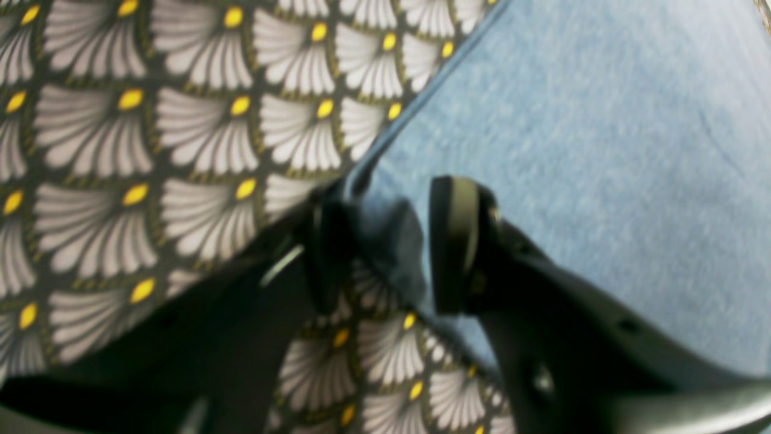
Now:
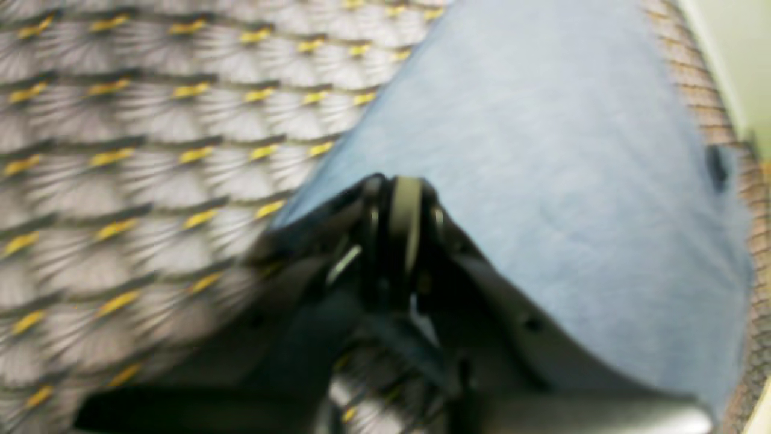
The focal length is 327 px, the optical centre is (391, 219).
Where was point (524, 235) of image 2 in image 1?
[722, 134]
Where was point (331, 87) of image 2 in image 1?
out of view
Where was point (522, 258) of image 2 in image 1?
[718, 160]
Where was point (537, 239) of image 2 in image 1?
[733, 144]
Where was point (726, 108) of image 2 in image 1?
out of view
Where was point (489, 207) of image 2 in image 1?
[692, 90]
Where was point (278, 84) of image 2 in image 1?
out of view
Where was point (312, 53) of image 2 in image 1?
out of view
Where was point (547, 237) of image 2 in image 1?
[742, 145]
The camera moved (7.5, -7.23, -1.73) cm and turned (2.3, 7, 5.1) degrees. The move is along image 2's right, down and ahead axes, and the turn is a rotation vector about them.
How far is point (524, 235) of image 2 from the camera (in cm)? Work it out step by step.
Same point in image 1: (722, 134)
Lens distortion: small
With the camera's turn undone = (722, 134) rotated by (-2.3, -7, -5.1) degrees = (640, 132)
Disparity in x = 640 - 524 = 116 px
Pixels from centre = 640 - 391 = 249 px
Depth = (focal length * move right - pixels from centre * move ahead) / disparity = (327 * 7.5 - 249 * (-1.73)) / 116 = (2452.5 - (-430.77)) / 116 = 2883.27 / 116 = 24.9 cm
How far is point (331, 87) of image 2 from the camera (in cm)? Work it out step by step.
Same point in image 1: out of view, so can't triangulate
Depth by eye ≈ 17.7 cm
